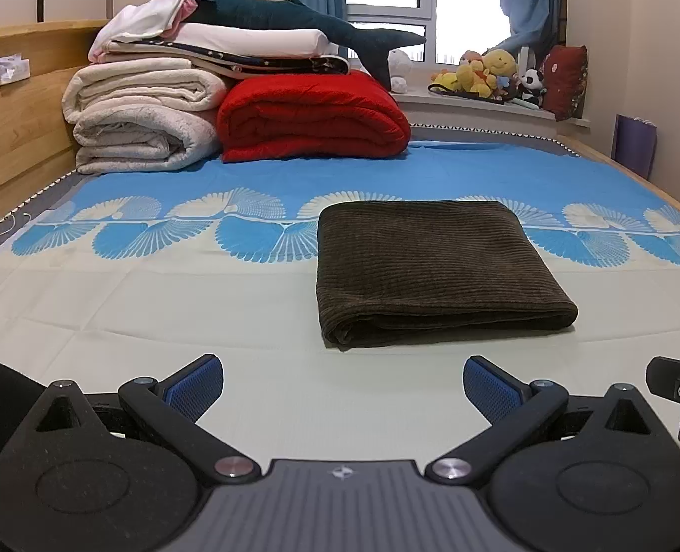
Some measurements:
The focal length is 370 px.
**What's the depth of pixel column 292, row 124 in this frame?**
41.2 inches.

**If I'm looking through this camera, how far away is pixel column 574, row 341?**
16.5 inches.

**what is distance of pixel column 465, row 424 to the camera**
13.1 inches.

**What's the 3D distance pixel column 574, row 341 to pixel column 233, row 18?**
54.9 inches.

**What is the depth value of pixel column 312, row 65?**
41.3 inches.

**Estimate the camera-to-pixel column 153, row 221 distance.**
29.5 inches.

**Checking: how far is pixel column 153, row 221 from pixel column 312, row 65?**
28.2 inches.

